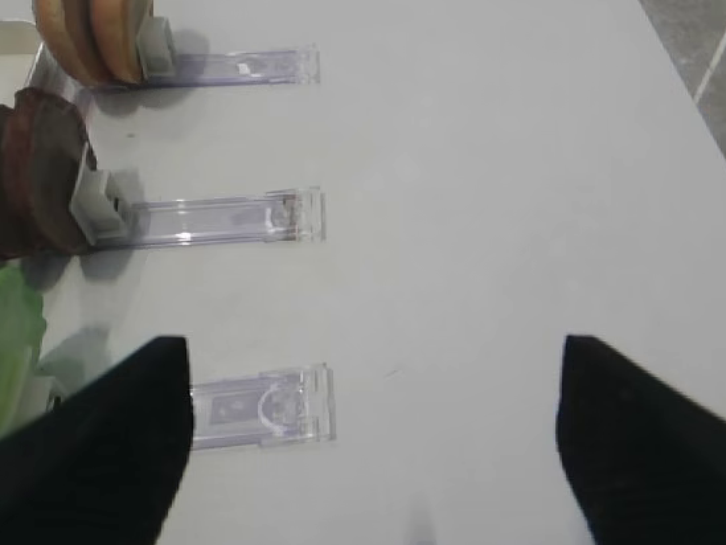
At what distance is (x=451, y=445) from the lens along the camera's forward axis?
0.33 m

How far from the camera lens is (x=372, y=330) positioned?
0.36 meters

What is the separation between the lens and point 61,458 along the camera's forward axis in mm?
78

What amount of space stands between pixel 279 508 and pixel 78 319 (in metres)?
0.16

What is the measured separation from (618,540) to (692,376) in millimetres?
280

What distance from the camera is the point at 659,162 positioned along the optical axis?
431 mm

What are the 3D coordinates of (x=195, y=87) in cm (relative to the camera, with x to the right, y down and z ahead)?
(-12.5, -13.8, 48.0)

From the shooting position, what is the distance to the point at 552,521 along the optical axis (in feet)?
1.00

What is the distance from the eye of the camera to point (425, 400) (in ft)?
1.11

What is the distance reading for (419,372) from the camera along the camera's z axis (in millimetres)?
348

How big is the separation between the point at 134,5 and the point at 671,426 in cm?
44.0

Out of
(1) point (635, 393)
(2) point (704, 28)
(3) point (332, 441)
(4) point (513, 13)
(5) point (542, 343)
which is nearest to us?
(1) point (635, 393)

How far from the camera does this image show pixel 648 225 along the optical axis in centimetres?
40.0

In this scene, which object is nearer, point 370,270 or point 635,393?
point 635,393

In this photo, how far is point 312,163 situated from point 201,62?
139 mm

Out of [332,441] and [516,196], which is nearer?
[332,441]

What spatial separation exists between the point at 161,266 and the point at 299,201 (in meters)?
0.09

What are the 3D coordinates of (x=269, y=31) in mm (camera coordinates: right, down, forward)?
(-76, -195, 517)

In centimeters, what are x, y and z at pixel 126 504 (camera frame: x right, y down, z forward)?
(-3.4, 3.3, 9.6)

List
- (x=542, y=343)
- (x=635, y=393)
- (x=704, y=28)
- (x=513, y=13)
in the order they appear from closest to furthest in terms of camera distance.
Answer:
(x=635, y=393), (x=542, y=343), (x=513, y=13), (x=704, y=28)

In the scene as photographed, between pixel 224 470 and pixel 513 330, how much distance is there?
0.17m

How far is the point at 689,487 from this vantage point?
77 millimetres
